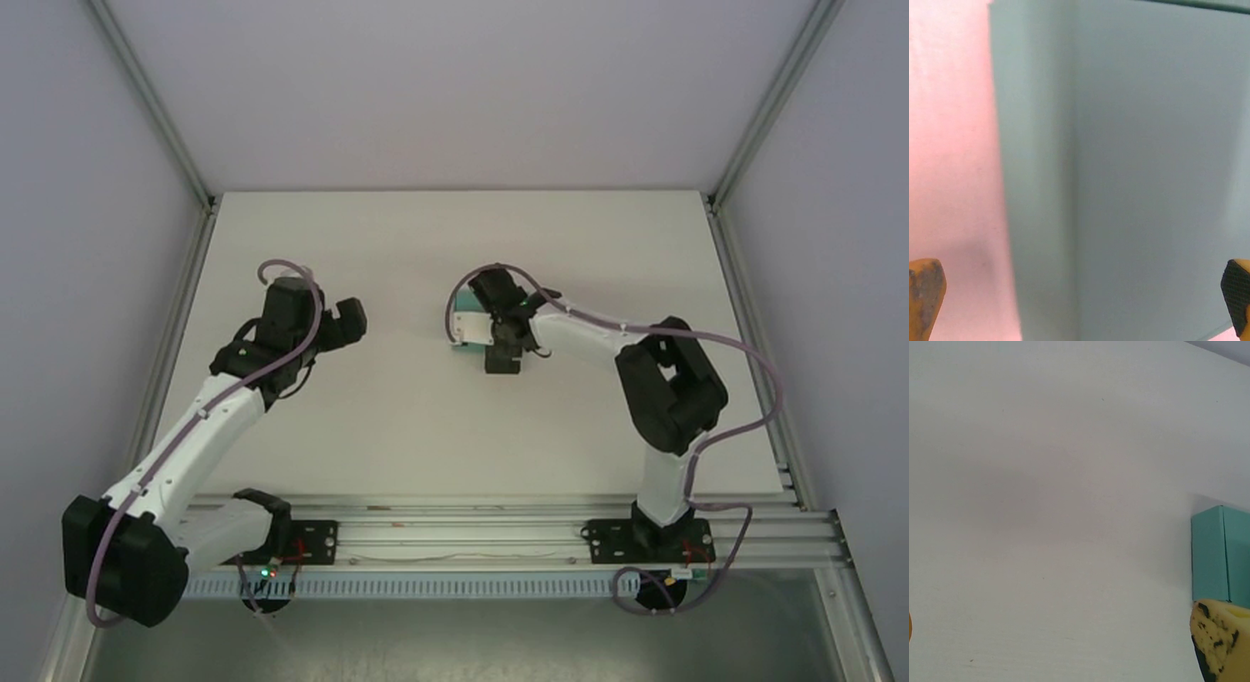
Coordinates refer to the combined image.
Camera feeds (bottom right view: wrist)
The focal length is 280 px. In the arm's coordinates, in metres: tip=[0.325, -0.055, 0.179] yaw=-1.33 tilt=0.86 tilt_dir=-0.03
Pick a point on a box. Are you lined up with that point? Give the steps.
Box: at (1237, 557)
Where the gripper would land if it went straight down: (996, 616)
Error right in the image ≈ 0.232 m
Error up in the image ≈ 0.055 m
Image right, in the arm's axes = (cos(yaw), sin(yaw)) = (cos(-1.33), sin(-1.33)) = (0.238, -0.971)
Image up, in the arm's axes = (-sin(yaw), cos(yaw)) = (0.971, 0.238)
Move = error right · image right + error up · image up = 0.232 · (0.238, -0.971) + 0.055 · (0.971, 0.238) = (0.109, -0.212) m
New position = tip + move = (0.325, -0.055) + (0.109, -0.212) = (0.434, -0.267) m
Length of the move = √(0.109² + (-0.212)²) = 0.238 m
Lined up (within 0.02 m)? 0.238 ≥ 0.02, so no
